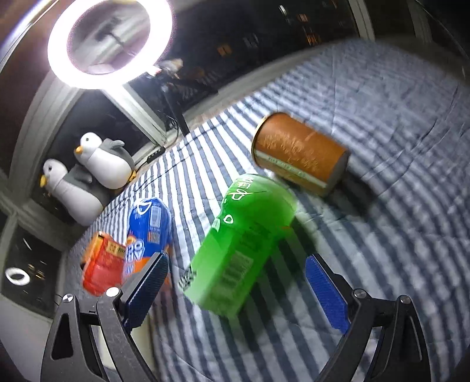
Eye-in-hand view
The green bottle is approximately 54mm in width.
